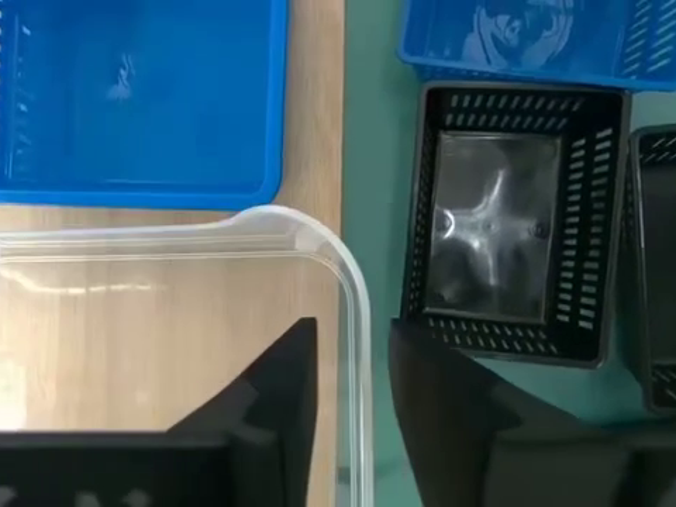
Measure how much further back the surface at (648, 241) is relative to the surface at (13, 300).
5.4 cm.

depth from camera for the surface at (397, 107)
32.1 cm.

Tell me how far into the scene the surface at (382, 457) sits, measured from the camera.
32.7 cm.

